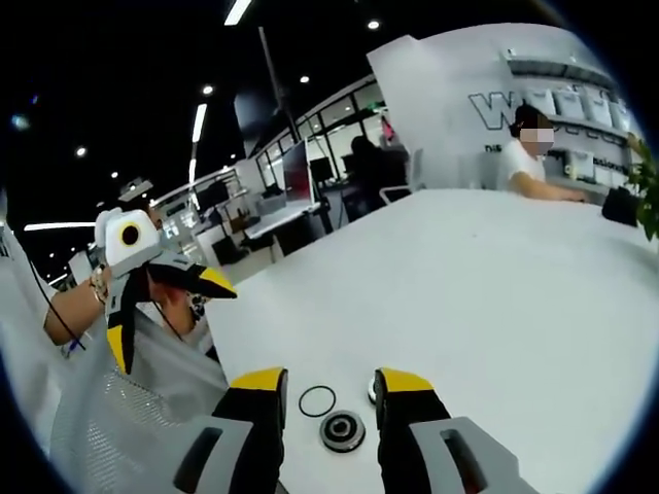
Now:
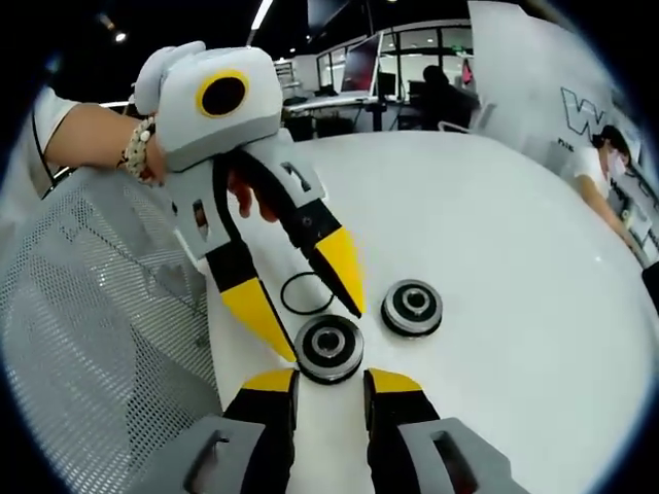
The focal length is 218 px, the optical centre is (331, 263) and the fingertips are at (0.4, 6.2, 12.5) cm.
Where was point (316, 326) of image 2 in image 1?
[331, 420]
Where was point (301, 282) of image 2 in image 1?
[313, 393]
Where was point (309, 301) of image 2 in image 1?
[321, 405]
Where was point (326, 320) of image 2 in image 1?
[336, 415]
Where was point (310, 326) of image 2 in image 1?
[327, 421]
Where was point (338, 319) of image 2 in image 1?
[343, 413]
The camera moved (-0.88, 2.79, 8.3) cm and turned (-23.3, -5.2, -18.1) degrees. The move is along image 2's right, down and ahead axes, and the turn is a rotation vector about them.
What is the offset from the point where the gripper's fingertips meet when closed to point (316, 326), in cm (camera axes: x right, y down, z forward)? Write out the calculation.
Same point in image 1: (331, 420)
Lens distortion: too large to triangulate
Estimated depth ≈ 13.1 cm
Right of the camera ≈ -1.0 cm
Down from the camera ≈ 3.9 cm
Offset = (right, down, depth) − fingertips = (-1.0, 3.9, 13.1) − (0.4, 6.2, 12.5) = (-1.4, -2.3, 0.6) cm
If I closed now, would that point be between the fingertips? no
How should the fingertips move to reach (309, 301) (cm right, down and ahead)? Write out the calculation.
Same point in image 1: (321, 405)
Lens distortion: too large to triangulate
Estimated depth ≈ 16.8 cm
Right of the camera = (x − centre x) × depth ÷ focal length = (309 − 331) × 16.8 ÷ 218 = -1.7 cm
Down from the camera = (y − centre y) × depth ÷ focal length = (301 − 263) × 16.8 ÷ 218 = 2.9 cm
Offset = (right, down, depth) − fingertips = (-1.7, 2.9, 16.8) − (0.4, 6.2, 12.5) = (-2.1, -3.3, 4.3) cm
If I closed now, would that point be between the fingertips? no
